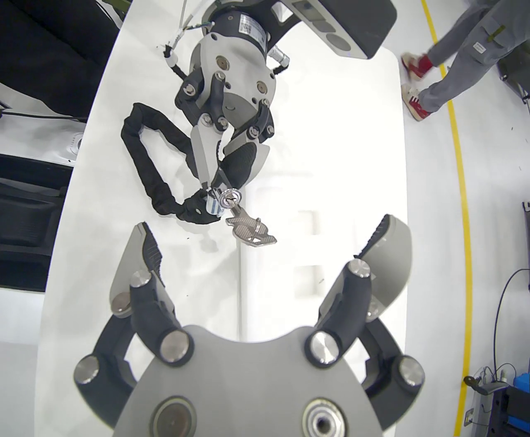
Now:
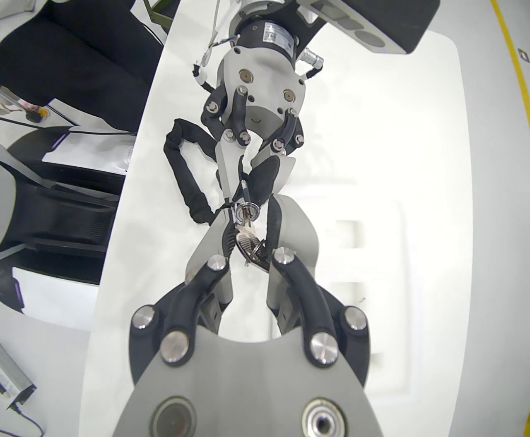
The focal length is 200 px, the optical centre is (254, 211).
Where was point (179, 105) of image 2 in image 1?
[137, 89]
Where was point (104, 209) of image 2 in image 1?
[42, 205]
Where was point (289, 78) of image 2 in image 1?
[261, 71]
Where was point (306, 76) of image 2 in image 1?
[273, 72]
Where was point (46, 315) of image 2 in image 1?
out of view
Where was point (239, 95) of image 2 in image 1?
[218, 80]
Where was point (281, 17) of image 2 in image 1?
[256, 12]
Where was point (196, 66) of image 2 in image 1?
[168, 47]
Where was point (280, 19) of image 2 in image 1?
[255, 13]
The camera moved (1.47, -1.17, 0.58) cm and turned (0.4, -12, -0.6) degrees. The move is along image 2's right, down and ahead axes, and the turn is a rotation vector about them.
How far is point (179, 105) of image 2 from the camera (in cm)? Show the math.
In image 1: (137, 89)
Lens distortion: small
Corrected for the turn = (137, 89) rotated by (-0.4, 12, 0.6) degrees = (189, 101)
Disparity in x = 189 - 179 = 10 px
Pixels from centre = 189 - 254 = -65 px
Depth = (focal length × move right - pixels from centre × move ahead) / disparity = (200 × 1.47 - (-65) × 0.58) / 10 = (294 - (-37.7)) / 10 = 331.7 / 10 = 33.2 cm
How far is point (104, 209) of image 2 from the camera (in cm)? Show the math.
In image 1: (42, 205)
Lens distortion: too large to triangulate
Depth ≈ 60.5 cm
